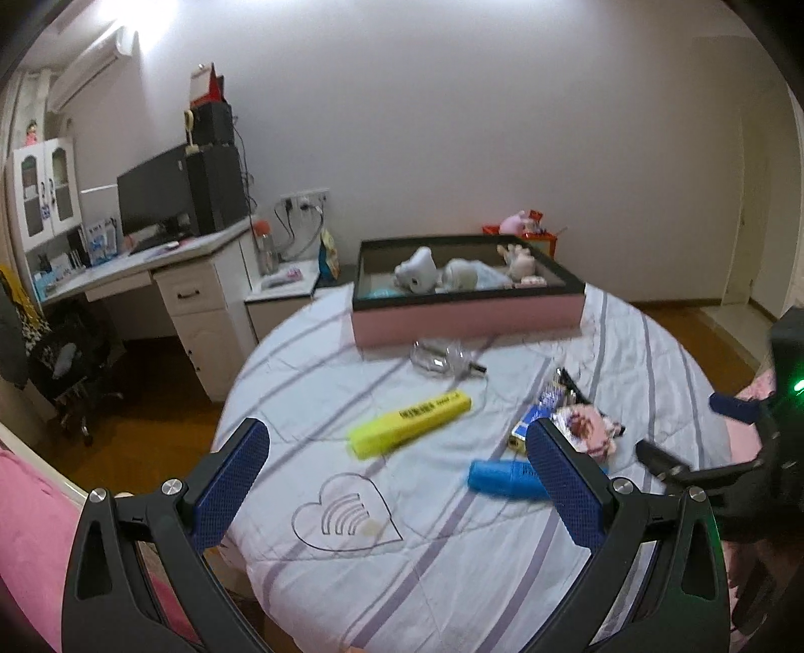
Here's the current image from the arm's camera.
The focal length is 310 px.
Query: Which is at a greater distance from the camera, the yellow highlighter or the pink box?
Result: Looks like the pink box.
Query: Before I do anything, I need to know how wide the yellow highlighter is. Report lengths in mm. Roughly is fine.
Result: Somewhere near 24 mm.
